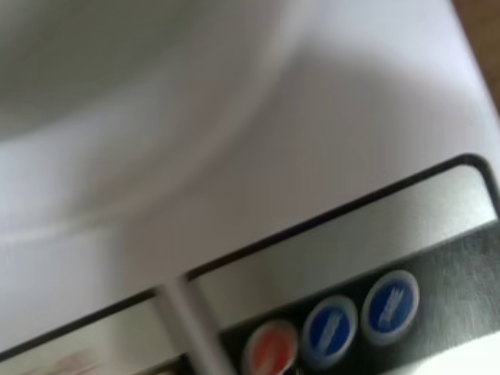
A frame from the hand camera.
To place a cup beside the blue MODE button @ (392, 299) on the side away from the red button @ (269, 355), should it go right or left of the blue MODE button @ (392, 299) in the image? right
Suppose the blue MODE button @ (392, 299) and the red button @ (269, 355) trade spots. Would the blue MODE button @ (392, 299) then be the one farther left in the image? yes
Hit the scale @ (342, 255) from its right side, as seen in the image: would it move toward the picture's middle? yes
